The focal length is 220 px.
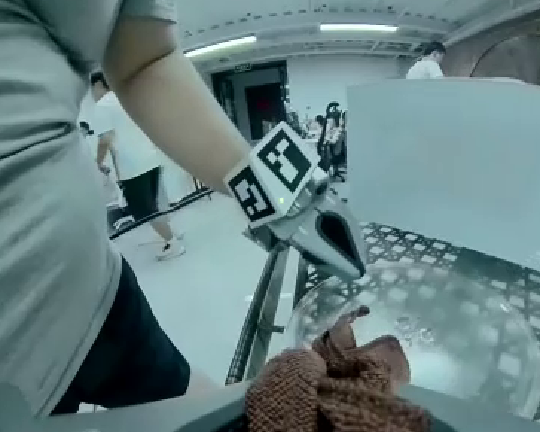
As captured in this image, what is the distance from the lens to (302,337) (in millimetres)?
212

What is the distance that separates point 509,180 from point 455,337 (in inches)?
8.52

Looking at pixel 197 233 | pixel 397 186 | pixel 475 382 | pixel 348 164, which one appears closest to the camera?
pixel 475 382

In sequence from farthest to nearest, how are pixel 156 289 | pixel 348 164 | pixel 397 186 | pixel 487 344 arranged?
pixel 156 289
pixel 348 164
pixel 397 186
pixel 487 344

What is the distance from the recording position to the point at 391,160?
12.87 inches

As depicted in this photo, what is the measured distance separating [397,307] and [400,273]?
6.1cm

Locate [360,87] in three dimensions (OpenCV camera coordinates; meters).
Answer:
(0.134, -0.216, 0.331)

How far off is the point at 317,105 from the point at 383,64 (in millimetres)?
1801

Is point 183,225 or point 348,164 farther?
point 183,225

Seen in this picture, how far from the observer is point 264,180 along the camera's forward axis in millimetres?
213

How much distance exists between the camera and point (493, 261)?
24.5cm

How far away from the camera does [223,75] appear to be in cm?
546.4

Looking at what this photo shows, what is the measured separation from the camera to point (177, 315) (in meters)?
1.586

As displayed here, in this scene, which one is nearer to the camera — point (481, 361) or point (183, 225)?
point (481, 361)

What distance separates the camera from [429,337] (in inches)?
6.83

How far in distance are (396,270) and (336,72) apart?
5896mm

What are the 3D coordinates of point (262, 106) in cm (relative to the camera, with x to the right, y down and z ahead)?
(-27.4, -288.1, 593.0)

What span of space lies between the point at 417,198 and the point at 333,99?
223.84 inches

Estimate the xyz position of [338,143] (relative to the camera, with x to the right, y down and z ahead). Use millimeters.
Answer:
(1063, -1209, 3548)

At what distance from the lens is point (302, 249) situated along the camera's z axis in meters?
0.257

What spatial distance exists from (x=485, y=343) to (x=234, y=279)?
72.42 inches

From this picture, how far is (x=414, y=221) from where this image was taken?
1.054ft

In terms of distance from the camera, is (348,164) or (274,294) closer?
(274,294)
